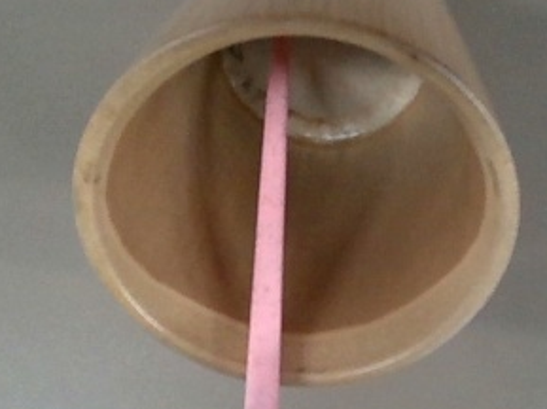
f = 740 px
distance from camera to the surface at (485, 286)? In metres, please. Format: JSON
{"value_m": 0.138}
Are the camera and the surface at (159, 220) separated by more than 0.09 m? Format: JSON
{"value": true}
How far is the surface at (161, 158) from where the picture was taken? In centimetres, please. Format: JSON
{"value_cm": 17.7}
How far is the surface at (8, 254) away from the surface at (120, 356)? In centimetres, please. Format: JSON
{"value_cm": 6.4}
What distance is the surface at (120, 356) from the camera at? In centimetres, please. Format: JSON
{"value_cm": 32.1}
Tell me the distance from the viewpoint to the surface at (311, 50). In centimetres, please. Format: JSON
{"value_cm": 23.4}
